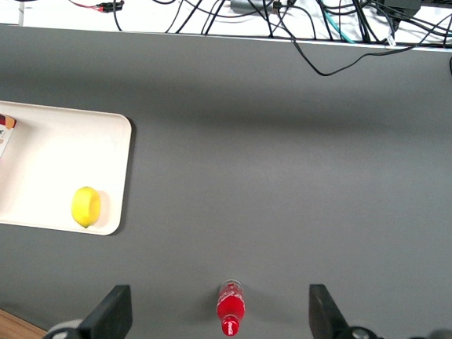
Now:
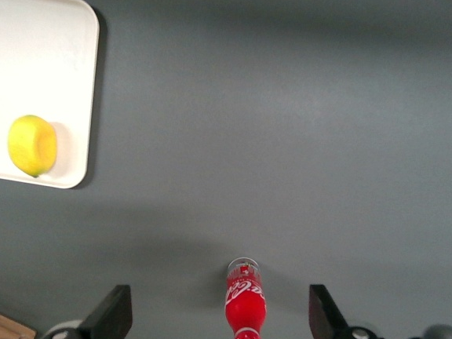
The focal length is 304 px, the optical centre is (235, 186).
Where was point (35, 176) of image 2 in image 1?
[86, 227]
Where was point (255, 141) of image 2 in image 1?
[234, 197]
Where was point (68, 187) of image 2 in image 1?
[106, 234]
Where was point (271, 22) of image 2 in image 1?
[241, 121]
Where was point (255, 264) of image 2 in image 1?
[239, 284]
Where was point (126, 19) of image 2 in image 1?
[148, 123]
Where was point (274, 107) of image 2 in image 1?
[245, 174]
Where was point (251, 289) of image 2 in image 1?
[234, 295]
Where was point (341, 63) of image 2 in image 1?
[288, 144]
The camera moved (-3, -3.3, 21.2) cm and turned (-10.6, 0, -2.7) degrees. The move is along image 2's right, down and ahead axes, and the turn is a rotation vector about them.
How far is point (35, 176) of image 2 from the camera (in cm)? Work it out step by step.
Same point in image 1: (86, 227)
Lens distortion: small
Corrected for the turn = (86, 227) rotated by (10.6, 0, 2.7) degrees = (86, 164)
Shift in x = 86 - 35 = 51 px
Pixels from centre = 86 - 235 = -149 px
Depth = (focal length * move right - pixels from centre * move ahead) / shift = (304 * (-3) - (-149) * 21.2) / 51 = (-912 - (-3158.8)) / 51 = 2246.8 / 51 = 44.1 cm
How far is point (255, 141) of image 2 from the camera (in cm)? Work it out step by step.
Same point in image 1: (234, 197)
Lens distortion: small
Corrected for the turn = (234, 197) rotated by (10.6, 0, 2.7) degrees = (235, 140)
Shift in x = 235 - 255 = -20 px
Pixels from centre = 235 - 235 = 0 px
Depth = (focal length * move right - pixels from centre * move ahead) / shift = (304 * (-3) - 0 * 21.2) / (-20) = (-912 - 0) / (-20) = -912 / (-20) = 45.6 cm
